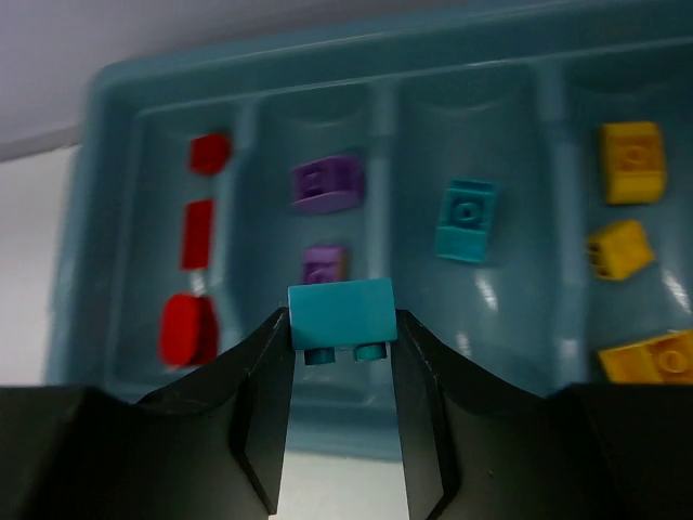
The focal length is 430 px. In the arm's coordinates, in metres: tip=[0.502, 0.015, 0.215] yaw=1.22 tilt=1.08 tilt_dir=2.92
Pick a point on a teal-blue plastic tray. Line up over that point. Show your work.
Teal-blue plastic tray: at (499, 96)
Going straight down, the gripper lands at: (342, 317)
Gap right in the image ≈ 0.081 m
Gap up in the image ≈ 0.188 m
Image right, in the arm's axes = (cos(yaw), sin(yaw)) = (cos(1.22), sin(1.22)) = (0.344, 0.939)
Image up, in the arm's axes = (-sin(yaw), cos(yaw)) = (-0.939, 0.344)
Move = gap right × image right + gap up × image up = 0.081 × (0.344, 0.939) + 0.188 × (-0.939, 0.344) = (-0.149, 0.141) m
Goal = tip + move = (0.502, 0.015) + (-0.149, 0.141) = (0.353, 0.156) m
Distance to move = √((-0.149)² + 0.141²) = 0.205 m
Lined up before moving (within 0.02 m)? 0.205 ≥ 0.02, so no
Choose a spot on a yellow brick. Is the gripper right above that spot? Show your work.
Yellow brick: at (633, 167)
Going straight down, the gripper lands at: (342, 317)
Gap right in the image ≈ 0.167 m
Gap up in the image ≈ 0.116 m
Image right, in the arm's axes = (cos(yaw), sin(yaw)) = (cos(1.22), sin(1.22)) = (0.344, 0.939)
Image up, in the arm's axes = (-sin(yaw), cos(yaw)) = (-0.939, 0.344)
Move = gap right × image right + gap up × image up = 0.167 × (0.344, 0.939) + 0.116 × (-0.939, 0.344) = (-0.051, 0.197) m
Goal = tip + move = (0.502, 0.015) + (-0.051, 0.197) = (0.451, 0.212) m
Distance to move = √((-0.051)² + 0.197²) = 0.203 m
Lined up (within 0.02 m)? 0.203 ≥ 0.02, so no
